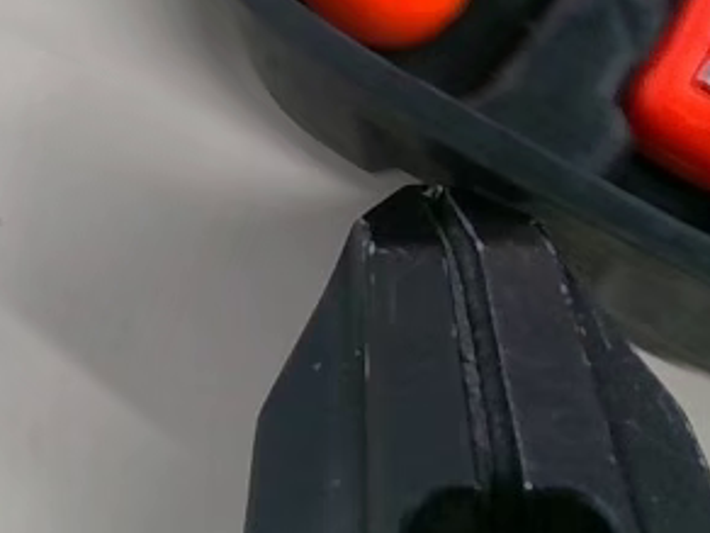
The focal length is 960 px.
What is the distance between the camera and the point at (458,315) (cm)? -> 7.2 cm
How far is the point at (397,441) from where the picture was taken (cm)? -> 6.2 cm
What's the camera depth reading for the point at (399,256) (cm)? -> 8.1 cm
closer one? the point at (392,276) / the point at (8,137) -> The point at (392,276)
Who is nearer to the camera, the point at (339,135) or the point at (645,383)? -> The point at (645,383)
